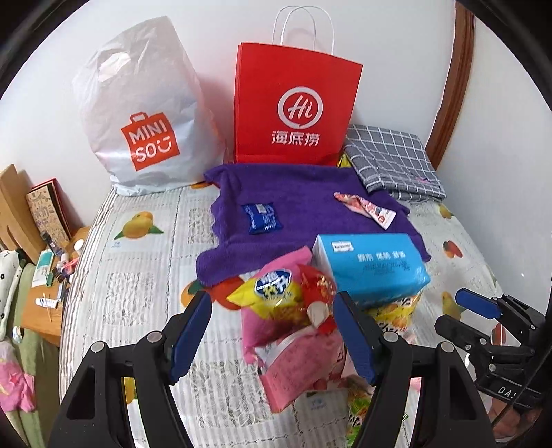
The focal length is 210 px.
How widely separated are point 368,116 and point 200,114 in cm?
46.1

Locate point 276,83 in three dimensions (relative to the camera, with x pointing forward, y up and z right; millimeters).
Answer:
(286, 261, 7)

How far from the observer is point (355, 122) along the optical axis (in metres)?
0.495

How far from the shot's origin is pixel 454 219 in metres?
0.440

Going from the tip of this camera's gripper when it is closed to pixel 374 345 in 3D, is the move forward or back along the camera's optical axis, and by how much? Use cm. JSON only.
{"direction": "back", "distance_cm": 6.2}

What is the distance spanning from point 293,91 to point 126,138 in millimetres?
297

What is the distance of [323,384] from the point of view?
17.7cm

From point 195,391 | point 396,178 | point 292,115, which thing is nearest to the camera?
point 195,391

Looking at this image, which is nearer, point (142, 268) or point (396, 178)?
point (142, 268)

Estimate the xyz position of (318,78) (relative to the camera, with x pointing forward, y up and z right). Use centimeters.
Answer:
(28.6, 28.2, 8.1)

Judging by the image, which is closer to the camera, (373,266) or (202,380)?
(202,380)

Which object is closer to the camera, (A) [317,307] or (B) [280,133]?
(A) [317,307]

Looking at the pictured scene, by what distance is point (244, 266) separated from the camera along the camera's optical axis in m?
0.266

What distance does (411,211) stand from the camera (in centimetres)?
42.8

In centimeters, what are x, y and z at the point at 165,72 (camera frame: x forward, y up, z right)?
(19.7, 23.2, -14.8)

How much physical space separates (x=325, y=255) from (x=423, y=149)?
599 mm

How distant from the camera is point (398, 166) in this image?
1.487 ft

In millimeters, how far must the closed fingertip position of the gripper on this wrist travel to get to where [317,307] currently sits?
64

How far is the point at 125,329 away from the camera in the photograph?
193 millimetres

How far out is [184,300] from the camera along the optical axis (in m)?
0.235

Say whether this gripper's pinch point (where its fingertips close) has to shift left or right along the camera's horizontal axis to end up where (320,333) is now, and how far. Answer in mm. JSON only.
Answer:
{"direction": "right", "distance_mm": 41}

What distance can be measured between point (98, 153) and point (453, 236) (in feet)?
2.623

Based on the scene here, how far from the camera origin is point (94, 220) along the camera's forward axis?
301 mm

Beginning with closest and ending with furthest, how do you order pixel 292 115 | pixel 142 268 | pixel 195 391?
pixel 195 391 < pixel 142 268 < pixel 292 115

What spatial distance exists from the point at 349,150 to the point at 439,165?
0.481 meters

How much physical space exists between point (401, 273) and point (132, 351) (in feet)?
0.884

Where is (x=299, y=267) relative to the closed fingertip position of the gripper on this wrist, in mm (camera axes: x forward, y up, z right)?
(63, 9, 26)
